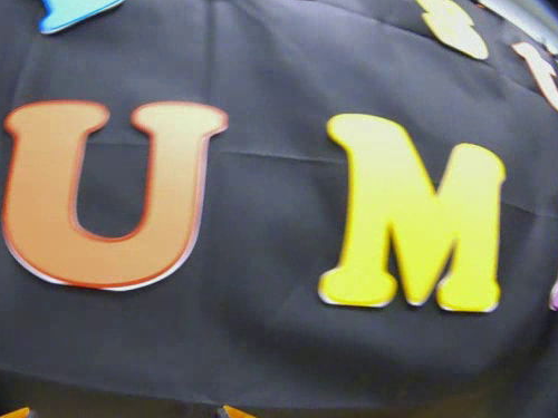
**Question:** Compared with the point at (45, 244), is the point at (237, 70) closer to the camera? (Y/N)
**Answer:** N.

**Question:** the camera and the point at (330, 123) more than 40 cm apart? (Y/N)
**Answer:** Y.

**Question:** What's the spatial distance between the point at (170, 99) and the point at (194, 26)?
**Answer:** 18 cm.

**Question:** The point at (170, 99): less than 23 cm from camera? (Y/N)
**Answer:** N.

**Question:** Depth of the point at (328, 108) from the viewer?
**Answer:** 54 cm.

**Question:** How distant is the point at (328, 108) from the point at (45, 244)?
**Answer:** 48 cm.

**Question:** Where along the depth axis is the point at (194, 26), counting from the camera?
**Answer:** 53 cm.

**Question:** Estimate the real-world distance between the point at (330, 123) and the point at (237, 70).
**Answer:** 16 cm.

